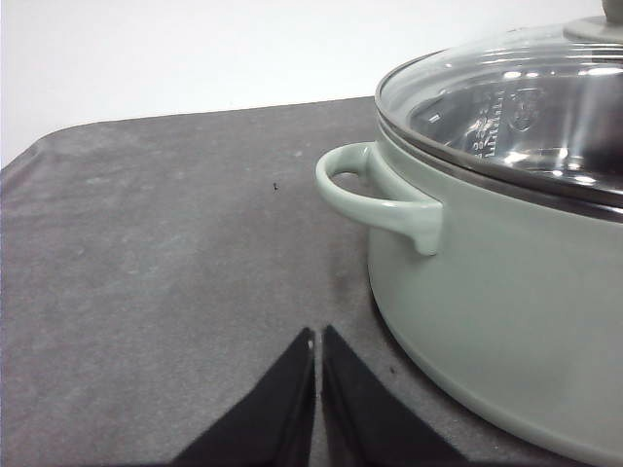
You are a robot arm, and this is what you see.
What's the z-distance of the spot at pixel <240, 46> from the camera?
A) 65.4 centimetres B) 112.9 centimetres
A
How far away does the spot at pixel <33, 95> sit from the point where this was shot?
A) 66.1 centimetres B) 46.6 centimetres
A
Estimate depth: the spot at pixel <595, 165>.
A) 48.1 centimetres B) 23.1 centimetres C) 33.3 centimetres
C
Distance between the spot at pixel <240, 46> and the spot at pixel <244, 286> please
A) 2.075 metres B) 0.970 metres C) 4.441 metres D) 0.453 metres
D
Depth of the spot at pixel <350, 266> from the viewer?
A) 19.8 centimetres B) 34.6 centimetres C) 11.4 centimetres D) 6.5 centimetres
B
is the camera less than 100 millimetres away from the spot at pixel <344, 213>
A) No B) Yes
A
